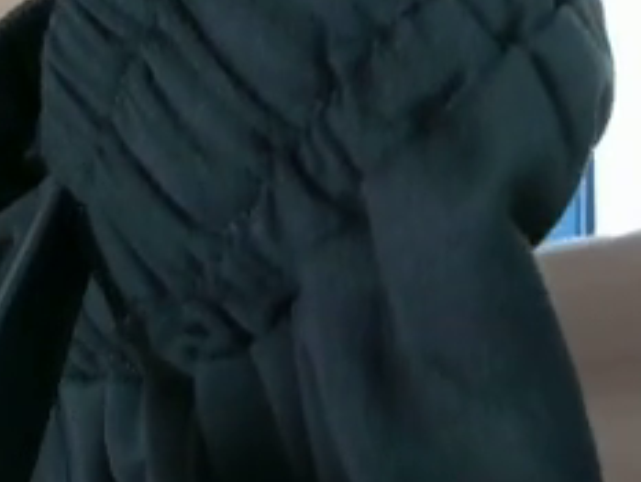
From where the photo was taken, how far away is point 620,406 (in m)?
0.954

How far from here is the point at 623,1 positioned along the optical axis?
56.49 inches

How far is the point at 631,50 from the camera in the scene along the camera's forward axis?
1400mm

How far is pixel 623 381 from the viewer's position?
3.197ft

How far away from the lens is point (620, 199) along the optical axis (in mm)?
1396
